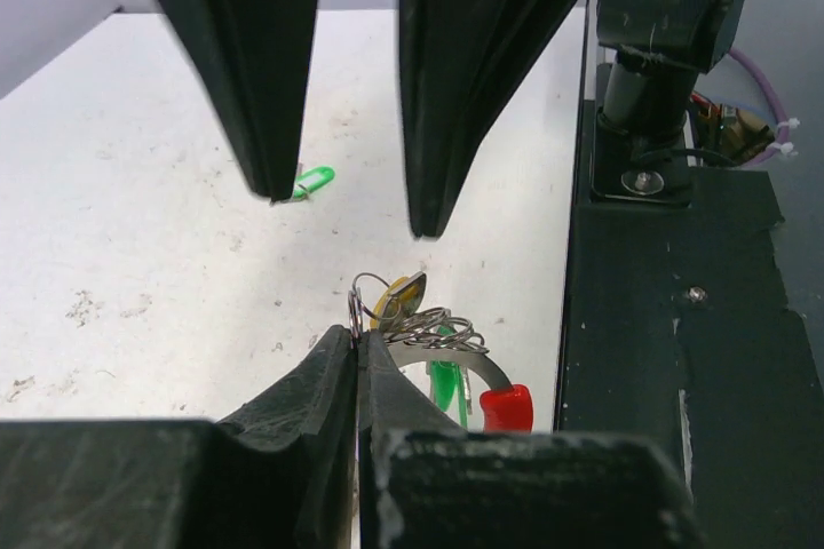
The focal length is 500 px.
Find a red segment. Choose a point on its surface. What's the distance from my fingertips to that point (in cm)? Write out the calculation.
Where the fingertips would meet: pixel (356, 337), depth ≈ 14.9 cm
Red segment: pixel (505, 405), depth ≈ 17.1 cm
Forward = object depth - fingertip depth = 17.1 - 14.9 = 2.2 cm
Right of the fingertips ≈ 5.0 cm
Down from the fingertips ≈ 2.6 cm
Straight-line distance = sqrt(forward^2 + right^2 + down^2) = sqrt(2.2^2 + 5.0^2 + 2.6^2) = 6.0 cm
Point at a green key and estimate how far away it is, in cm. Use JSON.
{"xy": [446, 383], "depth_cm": 17.9}
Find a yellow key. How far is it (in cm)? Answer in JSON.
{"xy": [401, 295], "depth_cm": 16.1}
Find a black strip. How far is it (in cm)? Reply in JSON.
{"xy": [682, 379], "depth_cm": 28.4}
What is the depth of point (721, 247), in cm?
34.0
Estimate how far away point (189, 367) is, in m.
0.335
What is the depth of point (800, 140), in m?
0.397
